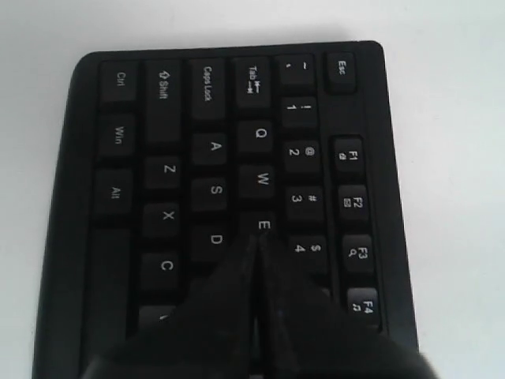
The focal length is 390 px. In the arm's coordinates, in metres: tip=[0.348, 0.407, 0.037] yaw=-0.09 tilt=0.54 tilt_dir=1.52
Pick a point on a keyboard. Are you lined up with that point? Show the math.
Keyboard: pixel (192, 149)
Going straight down, the gripper lands at: (255, 275)
Error right in the picture: about -0.028 m
Error up in the picture: about 0.050 m
Picture right, in the arm's axes = (cos(yaw), sin(yaw)) = (cos(-0.09), sin(-0.09)) = (0.996, -0.090)
Picture up, in the arm's axes = (-sin(yaw), cos(yaw)) = (0.090, 0.996)
Move = error right * picture right + error up * picture up = -0.028 * (0.996, -0.090) + 0.050 * (0.090, 0.996) = (-0.023, 0.052) m
Goal = tip + move = (0.348, 0.407) + (-0.023, 0.052) = (0.325, 0.459) m
Length of the move = sqrt((-0.023)^2 + 0.052^2) = 0.057 m
Lined up (within 0.02 m)? 0.057 >= 0.02, so no
